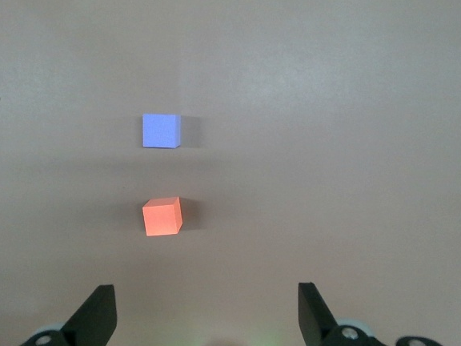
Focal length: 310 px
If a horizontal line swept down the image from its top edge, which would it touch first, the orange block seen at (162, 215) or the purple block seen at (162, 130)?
the purple block

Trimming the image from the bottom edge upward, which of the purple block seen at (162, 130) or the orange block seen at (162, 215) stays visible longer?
the purple block

